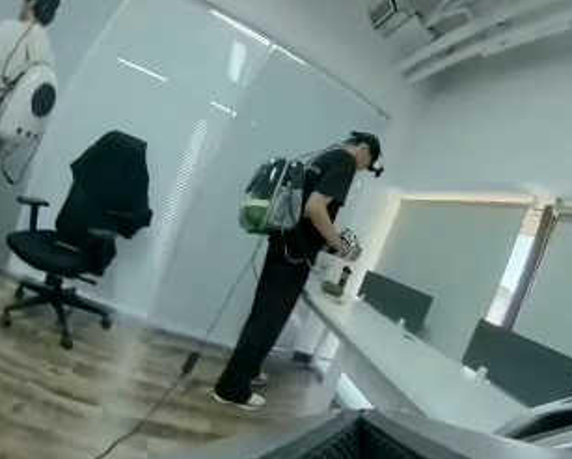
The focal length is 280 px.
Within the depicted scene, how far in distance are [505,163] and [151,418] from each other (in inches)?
88.40

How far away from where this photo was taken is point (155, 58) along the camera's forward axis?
1862mm

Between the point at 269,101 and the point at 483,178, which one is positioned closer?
the point at 483,178

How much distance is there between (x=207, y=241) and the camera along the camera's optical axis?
2.04m

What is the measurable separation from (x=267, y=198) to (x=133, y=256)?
3.854ft

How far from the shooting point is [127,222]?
5.612ft

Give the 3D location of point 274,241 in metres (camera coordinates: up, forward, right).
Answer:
(-0.060, 1.448, -0.057)

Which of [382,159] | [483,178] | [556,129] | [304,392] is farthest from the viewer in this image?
[382,159]

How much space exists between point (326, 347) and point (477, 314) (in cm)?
141.8

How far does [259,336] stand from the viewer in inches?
55.28

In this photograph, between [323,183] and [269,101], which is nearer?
[323,183]

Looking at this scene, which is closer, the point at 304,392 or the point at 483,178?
the point at 483,178

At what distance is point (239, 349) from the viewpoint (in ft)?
4.67

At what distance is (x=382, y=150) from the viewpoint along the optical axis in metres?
2.27

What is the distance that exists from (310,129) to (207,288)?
1.39 meters

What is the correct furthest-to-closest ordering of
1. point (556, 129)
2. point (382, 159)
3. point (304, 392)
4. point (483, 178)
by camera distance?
point (382, 159), point (304, 392), point (483, 178), point (556, 129)

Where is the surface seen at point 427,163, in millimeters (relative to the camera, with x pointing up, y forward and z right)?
(536, 1966, 1043)

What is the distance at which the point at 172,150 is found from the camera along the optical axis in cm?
194.6

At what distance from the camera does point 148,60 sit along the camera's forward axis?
185.1 centimetres

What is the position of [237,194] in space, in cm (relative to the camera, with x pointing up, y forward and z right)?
(24.5, 206.6, -34.3)

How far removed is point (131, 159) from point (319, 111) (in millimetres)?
1345

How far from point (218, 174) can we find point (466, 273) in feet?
5.70

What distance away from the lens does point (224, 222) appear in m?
2.05
